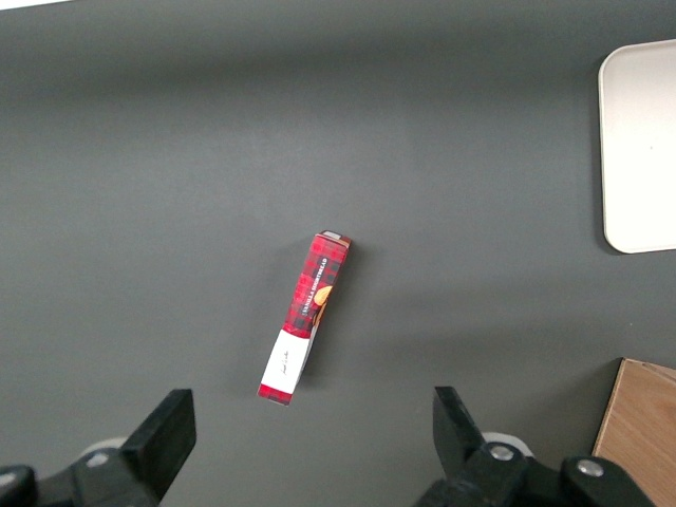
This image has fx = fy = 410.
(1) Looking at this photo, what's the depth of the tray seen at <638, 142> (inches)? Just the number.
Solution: 20.7
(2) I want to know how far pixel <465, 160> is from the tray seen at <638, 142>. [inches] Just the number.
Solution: 8.8
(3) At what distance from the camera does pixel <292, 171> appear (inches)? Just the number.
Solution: 21.6
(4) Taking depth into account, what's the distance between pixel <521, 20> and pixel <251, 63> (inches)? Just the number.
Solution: 13.7
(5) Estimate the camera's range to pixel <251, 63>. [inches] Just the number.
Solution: 21.1
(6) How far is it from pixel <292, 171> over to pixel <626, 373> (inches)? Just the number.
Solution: 20.5
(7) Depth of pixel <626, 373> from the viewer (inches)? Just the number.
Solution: 21.3
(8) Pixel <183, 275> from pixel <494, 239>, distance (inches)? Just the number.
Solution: 16.9
